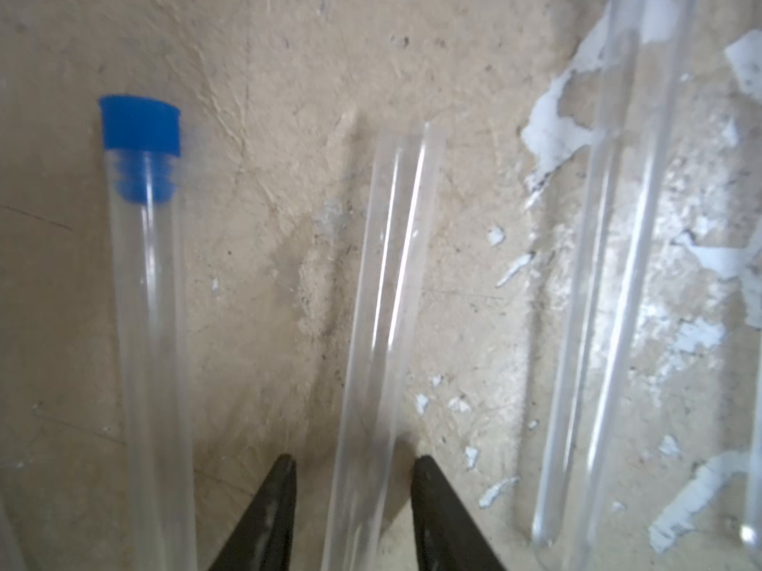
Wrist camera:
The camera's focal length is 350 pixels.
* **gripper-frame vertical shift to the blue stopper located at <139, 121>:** 8 cm up.
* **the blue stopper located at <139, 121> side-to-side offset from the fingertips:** 5 cm to the left.
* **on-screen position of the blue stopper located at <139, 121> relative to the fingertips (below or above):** Above.
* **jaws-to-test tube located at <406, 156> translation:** 1 cm to the right; 7 cm up; 3 cm forward.
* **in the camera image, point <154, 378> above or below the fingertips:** Above.
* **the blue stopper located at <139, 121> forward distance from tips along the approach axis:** 2 cm.
